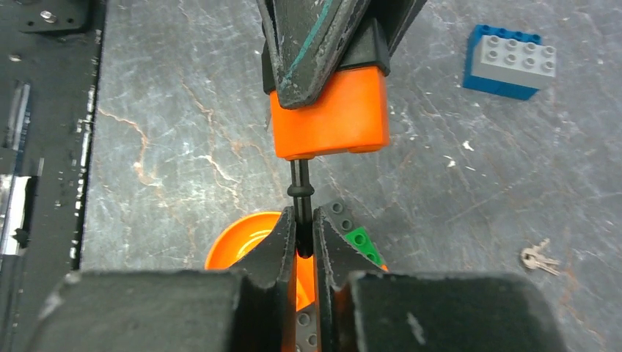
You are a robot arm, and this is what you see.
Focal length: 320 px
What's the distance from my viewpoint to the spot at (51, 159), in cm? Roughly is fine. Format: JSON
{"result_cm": 29}
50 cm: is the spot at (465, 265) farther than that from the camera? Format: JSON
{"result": false}
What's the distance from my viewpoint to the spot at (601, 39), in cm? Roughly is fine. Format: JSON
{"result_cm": 33}
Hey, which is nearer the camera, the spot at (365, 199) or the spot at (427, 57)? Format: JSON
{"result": "spot at (365, 199)"}
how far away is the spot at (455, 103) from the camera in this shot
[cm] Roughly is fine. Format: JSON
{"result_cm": 31}
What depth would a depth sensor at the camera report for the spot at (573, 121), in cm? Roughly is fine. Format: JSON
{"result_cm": 30}
